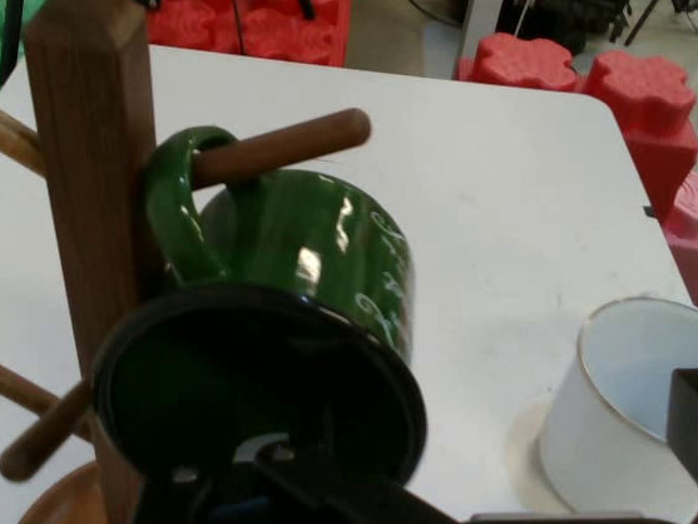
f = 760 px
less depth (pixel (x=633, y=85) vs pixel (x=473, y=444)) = pixel (x=473, y=444)
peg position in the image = (x=281, y=149)
